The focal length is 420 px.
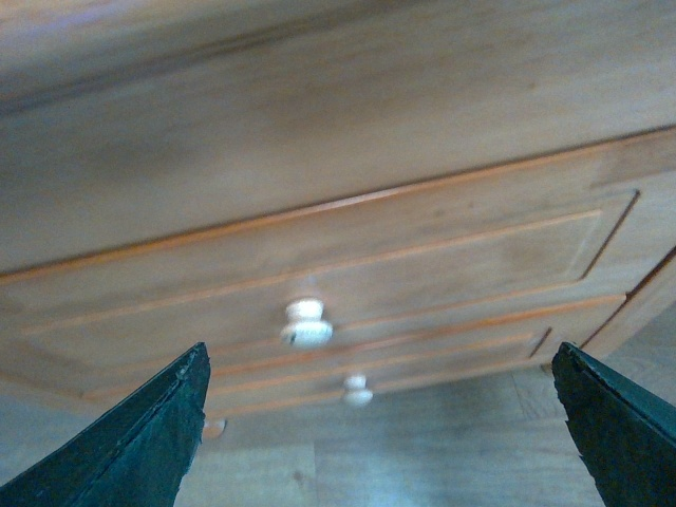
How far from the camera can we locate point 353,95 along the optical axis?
96 millimetres

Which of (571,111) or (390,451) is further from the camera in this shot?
(390,451)

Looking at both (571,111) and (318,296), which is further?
(318,296)

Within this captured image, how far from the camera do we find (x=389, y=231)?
0.156 metres

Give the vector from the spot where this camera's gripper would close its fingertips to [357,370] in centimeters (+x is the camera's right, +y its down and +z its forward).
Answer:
(0.6, 6.1, 21.3)

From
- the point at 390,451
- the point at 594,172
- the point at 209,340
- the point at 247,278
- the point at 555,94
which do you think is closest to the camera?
the point at 555,94

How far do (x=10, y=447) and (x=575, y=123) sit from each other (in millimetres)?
750

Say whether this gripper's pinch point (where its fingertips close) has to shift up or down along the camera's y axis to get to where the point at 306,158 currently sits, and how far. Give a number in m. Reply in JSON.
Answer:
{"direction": "up", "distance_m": 0.050}

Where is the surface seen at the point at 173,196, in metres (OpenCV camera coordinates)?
(-0.047, -0.018, 0.120)

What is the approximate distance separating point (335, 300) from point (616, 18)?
148 mm

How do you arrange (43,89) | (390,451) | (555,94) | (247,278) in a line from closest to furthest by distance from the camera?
1. (43,89)
2. (555,94)
3. (247,278)
4. (390,451)

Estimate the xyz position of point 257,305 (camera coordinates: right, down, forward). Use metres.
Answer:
(-0.038, 0.022, 0.197)

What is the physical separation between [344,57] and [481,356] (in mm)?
284

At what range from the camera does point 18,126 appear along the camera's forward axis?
90mm

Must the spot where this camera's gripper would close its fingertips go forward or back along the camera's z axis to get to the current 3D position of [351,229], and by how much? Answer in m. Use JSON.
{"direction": "forward", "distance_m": 0.051}

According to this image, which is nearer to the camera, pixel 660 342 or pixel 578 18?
pixel 578 18

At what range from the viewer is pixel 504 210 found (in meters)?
0.153

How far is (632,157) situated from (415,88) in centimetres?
8.7

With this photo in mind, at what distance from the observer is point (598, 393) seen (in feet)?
0.269

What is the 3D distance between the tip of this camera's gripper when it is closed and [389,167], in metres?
0.054

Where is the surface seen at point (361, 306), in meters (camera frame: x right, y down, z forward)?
(0.011, 0.024, 0.212)

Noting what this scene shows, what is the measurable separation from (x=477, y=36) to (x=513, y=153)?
4.7 cm

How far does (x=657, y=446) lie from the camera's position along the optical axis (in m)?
0.069

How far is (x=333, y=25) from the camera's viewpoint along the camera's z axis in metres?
0.079

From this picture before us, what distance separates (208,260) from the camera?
0.517 feet

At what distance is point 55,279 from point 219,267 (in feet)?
0.200

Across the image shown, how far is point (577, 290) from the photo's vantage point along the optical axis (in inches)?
9.03
